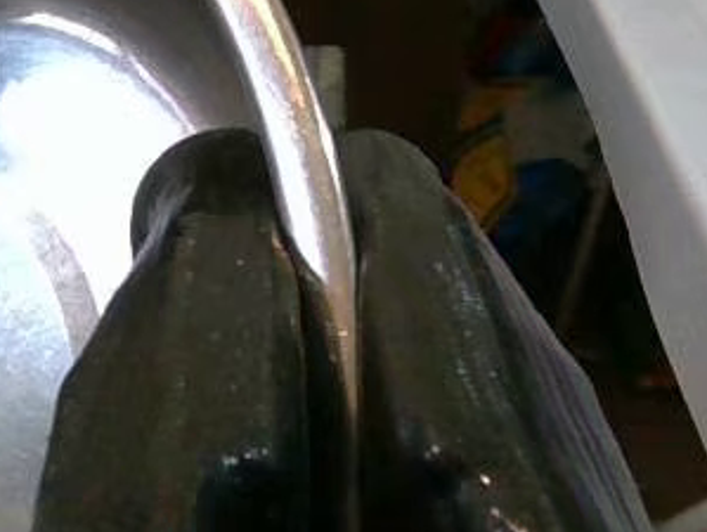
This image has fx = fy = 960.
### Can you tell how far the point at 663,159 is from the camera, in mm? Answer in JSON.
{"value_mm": 266}

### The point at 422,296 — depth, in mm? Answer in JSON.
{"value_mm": 70}

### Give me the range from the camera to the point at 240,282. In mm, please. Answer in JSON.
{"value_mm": 68}

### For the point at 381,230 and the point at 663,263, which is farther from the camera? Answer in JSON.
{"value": "point at 663,263"}

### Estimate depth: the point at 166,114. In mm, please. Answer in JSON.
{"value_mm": 129}

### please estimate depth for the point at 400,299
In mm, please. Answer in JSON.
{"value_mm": 70}

